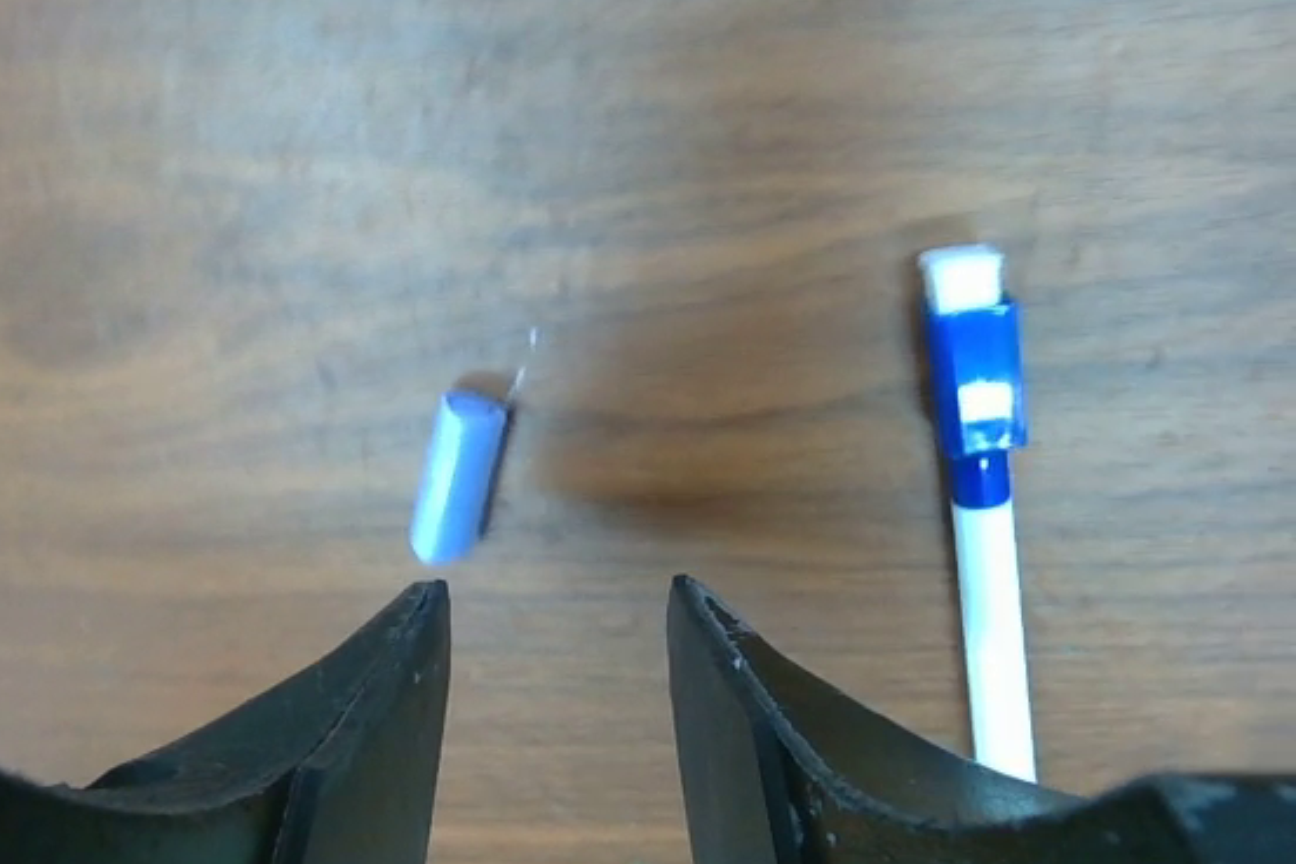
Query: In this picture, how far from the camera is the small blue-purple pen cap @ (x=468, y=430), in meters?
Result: Around 0.163m.
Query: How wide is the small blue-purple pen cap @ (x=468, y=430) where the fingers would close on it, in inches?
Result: It's about 0.5in across.
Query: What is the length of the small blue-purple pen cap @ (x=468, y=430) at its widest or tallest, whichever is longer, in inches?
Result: Estimated 1.3in.
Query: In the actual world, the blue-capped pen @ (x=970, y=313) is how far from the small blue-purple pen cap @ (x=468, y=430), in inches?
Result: Roughly 3.3in.
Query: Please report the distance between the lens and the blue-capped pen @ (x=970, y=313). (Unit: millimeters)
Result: 133mm or so.
